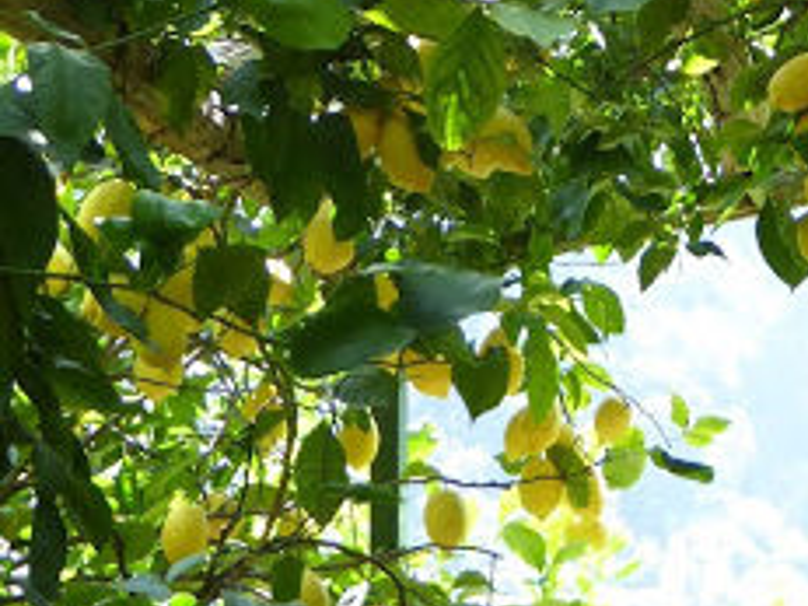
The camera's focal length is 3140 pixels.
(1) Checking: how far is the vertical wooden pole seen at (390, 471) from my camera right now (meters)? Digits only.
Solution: 4.08
